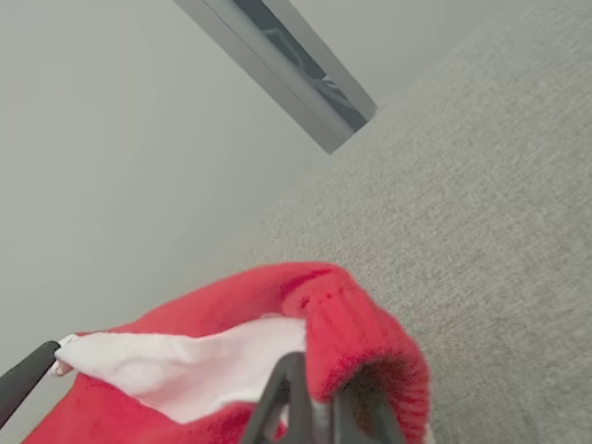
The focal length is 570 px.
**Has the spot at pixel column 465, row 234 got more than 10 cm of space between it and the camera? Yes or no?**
yes

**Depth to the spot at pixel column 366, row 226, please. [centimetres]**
~27.4 cm

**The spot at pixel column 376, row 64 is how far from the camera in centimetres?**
~57.2 cm

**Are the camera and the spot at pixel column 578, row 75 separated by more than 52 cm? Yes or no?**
no

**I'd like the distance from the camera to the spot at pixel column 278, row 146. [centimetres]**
~61.3 cm

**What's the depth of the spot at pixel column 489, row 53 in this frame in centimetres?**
~31.5 cm

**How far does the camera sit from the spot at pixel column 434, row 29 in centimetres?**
~55.2 cm

